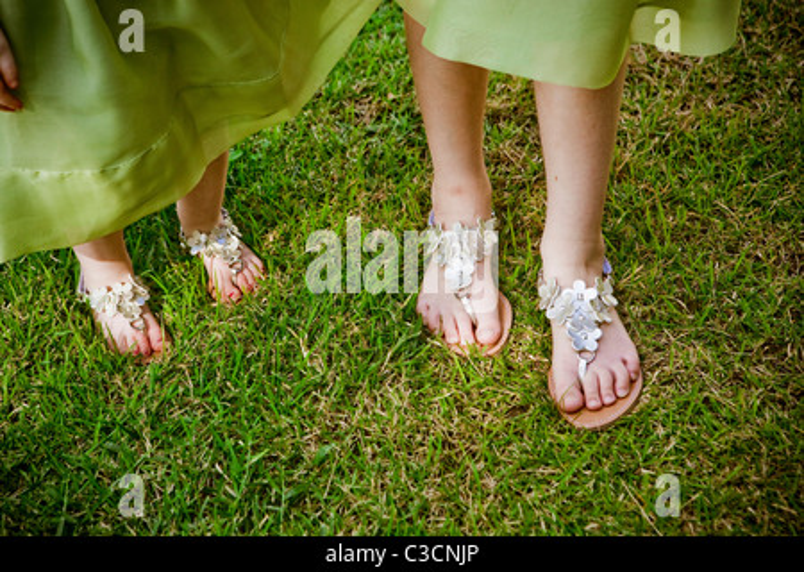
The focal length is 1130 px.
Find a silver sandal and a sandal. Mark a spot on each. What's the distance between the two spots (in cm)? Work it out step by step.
Silver sandal: at (217, 243), depth ≈ 140.0 cm
Sandal: at (585, 338), depth ≈ 130.7 cm
Gap in the image plane ≈ 45.3 cm
Depth gap = 140.0 - 130.7 = 9.3 cm
Straight-line distance = √(gap in the image plane² + depth gap²) = √(45.3² + 9.3²) = 46.2 cm
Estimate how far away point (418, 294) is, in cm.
139.6
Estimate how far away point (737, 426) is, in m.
1.27
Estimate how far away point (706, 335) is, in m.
1.34
